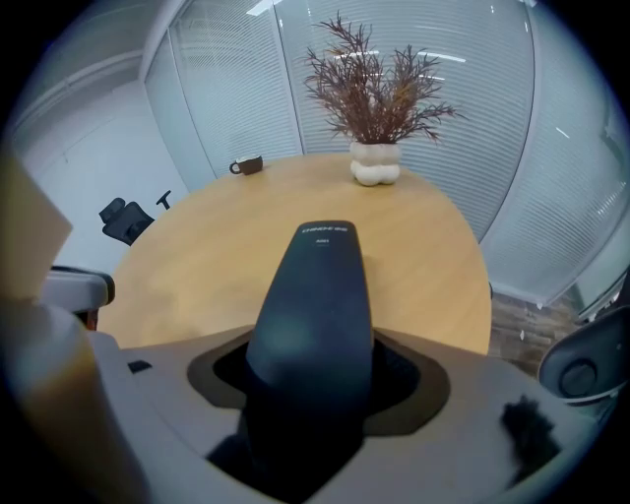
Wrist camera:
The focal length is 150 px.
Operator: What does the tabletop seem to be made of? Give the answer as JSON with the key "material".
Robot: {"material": "wood"}
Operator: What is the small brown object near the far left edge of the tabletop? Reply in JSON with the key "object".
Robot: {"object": "cup"}
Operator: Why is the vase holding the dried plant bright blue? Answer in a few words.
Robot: It isn't blue; the vase is white.
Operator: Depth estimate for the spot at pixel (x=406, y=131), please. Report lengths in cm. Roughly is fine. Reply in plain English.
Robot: 18 cm.
